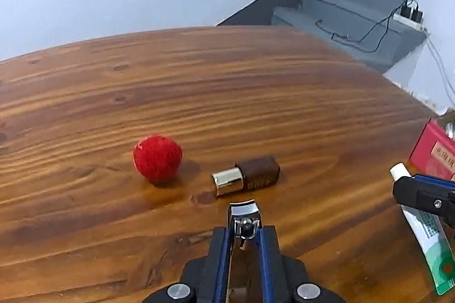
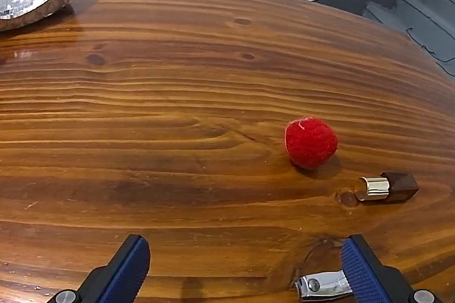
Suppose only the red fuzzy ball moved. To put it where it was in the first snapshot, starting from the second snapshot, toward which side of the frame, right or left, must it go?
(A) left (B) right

(A) left

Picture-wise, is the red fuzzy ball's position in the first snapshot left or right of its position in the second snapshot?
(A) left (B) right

(A) left

